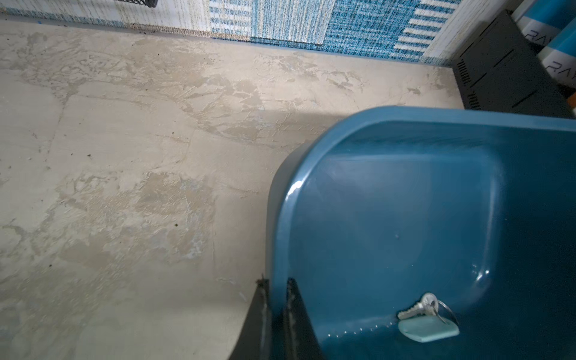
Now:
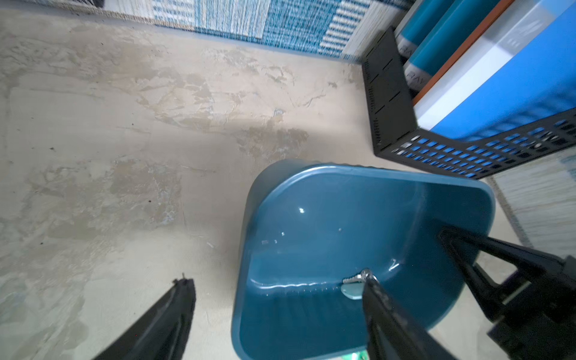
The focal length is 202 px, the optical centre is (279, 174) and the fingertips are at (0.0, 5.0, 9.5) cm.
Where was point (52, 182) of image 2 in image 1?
[79, 192]
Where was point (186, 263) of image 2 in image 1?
[208, 320]
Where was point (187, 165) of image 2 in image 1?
[226, 182]
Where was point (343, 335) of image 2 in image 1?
out of view
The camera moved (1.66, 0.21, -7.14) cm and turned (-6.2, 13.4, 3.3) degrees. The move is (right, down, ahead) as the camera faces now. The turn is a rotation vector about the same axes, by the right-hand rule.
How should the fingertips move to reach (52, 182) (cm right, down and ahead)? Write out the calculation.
In image 1: (79, 192)
Lens distortion: small
Without the rotation = (79, 192) rotated by (6.2, -13.4, -3.3) degrees = (-41, 189)
Disparity in x = -41 - 52 = -93 px
Pixels from centre = -41 - 279 = -320 px
Depth = (focal length * move right - pixels from centre * move ahead) / disparity = (202 * 1.66 - (-320) * (-7.14)) / (-93) = (335.32 - 2284.8) / (-93) = -1949.48 / (-93) = 21.0 cm
Right of the camera ~ -23.8 cm
Down from the camera ~ 0.8 cm
Offset = (right, down, depth) - fingertips = (-23.8, 0.8, 21.0) - (0.0, 5.0, 9.5) = (-23.8, -4.2, 11.5) cm
Would closing now pinch that exact spot? no
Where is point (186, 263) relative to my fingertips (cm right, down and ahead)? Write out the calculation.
In image 1: (208, 320)
Lens distortion: small
Without the rotation = (208, 320) rotated by (6.2, -13.4, -3.3) degrees = (166, 308)
Disparity in y = 308 - 263 = 45 px
Pixels from centre = 308 - 174 = 134 px
Depth = (focal length * move down - pixels from centre * move ahead) / disparity = (202 * 0.21 - 134 * (-7.14)) / 45 = (42.42 - (-956.76)) / 45 = 999.18 / 45 = 22.2 cm
Right of the camera ~ -10.3 cm
Down from the camera ~ 9.1 cm
Offset = (right, down, depth) - fingertips = (-10.3, 9.1, 22.2) - (0.0, 5.0, 9.5) = (-10.3, 4.1, 12.7) cm
Would closing now pinch that exact spot? no
